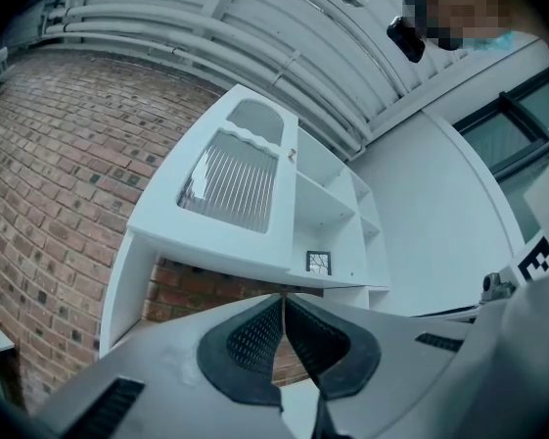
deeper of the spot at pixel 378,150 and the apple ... No apple in this image
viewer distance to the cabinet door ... 32 centimeters
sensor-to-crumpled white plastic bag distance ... Crumpled white plastic bag not found
